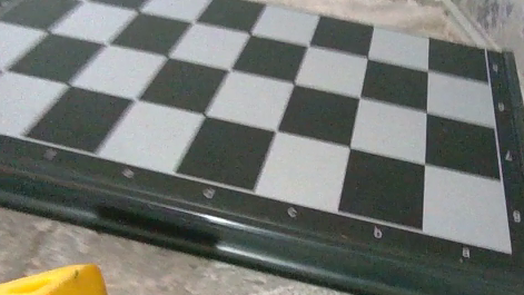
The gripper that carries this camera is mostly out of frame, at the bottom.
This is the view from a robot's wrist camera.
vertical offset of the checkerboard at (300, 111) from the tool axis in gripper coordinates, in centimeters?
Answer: down 2.9
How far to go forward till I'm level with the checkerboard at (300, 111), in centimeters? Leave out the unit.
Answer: 15.2
